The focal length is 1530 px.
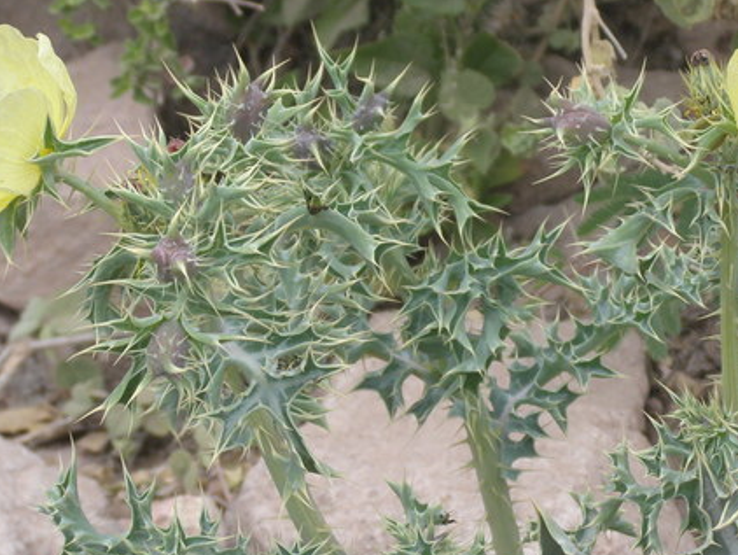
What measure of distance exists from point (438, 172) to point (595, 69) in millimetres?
803

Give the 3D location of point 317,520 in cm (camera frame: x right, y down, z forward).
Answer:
(-7, 32, 203)

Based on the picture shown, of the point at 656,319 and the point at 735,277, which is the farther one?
the point at 656,319

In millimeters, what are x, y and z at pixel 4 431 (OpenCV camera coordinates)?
(-879, 372, 3763)

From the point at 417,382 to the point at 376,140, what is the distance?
1319 mm

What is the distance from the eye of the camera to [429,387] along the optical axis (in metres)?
2.12

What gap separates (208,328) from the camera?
5.95ft

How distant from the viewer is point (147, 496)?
202cm

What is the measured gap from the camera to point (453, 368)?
80.0 inches

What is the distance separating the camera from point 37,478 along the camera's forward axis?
11.3 ft

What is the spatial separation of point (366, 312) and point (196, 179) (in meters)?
0.36

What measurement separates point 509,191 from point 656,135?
1806mm

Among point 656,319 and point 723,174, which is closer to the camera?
point 723,174

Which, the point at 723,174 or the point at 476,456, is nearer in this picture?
the point at 723,174

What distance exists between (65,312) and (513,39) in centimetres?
132

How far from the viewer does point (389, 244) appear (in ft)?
6.56

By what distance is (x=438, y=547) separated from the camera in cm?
204

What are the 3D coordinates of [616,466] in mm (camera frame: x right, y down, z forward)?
(344, 263, 2106)

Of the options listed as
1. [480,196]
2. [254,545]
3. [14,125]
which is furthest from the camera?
[480,196]

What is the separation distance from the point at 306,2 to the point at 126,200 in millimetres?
2220

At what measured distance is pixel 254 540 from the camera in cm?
297

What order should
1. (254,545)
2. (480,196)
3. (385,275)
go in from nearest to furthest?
1. (385,275)
2. (254,545)
3. (480,196)

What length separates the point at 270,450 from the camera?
6.31 ft
